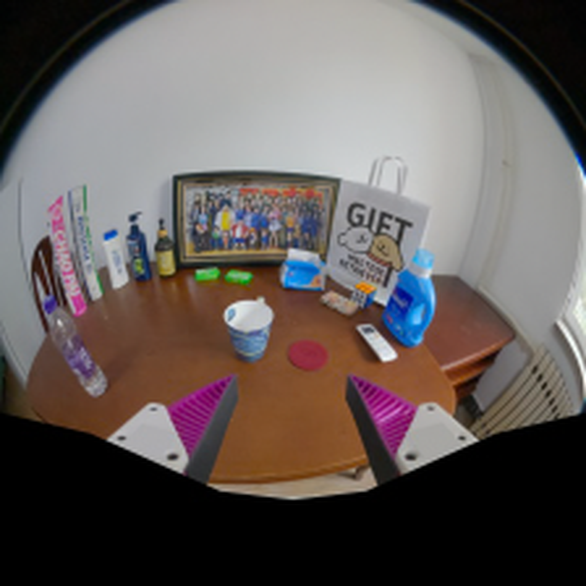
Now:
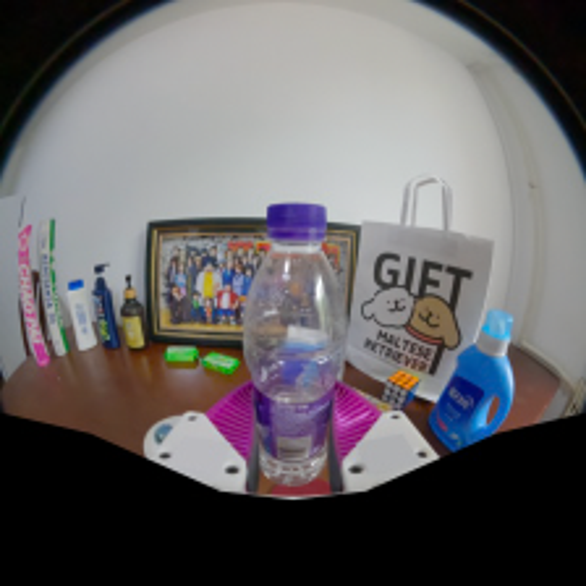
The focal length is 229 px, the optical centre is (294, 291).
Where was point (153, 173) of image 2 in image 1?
[170, 135]
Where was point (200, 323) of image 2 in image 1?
[218, 249]
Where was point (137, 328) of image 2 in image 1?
[169, 259]
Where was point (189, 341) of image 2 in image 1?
[211, 264]
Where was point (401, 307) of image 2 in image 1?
[365, 239]
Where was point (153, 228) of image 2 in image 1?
[177, 180]
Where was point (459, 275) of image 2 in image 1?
[403, 224]
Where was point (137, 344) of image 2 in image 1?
[169, 271]
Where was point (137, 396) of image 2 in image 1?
[183, 308]
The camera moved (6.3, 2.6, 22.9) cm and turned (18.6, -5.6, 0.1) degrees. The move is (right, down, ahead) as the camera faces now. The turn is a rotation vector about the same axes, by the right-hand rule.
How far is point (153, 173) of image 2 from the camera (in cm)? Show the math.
Same point in image 1: (170, 135)
Lens distortion: too large to triangulate
Depth by eye ≈ 54.1 cm
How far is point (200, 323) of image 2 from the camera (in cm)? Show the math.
Same point in image 1: (218, 249)
Lens distortion: too large to triangulate
Depth by eye ≈ 58.2 cm
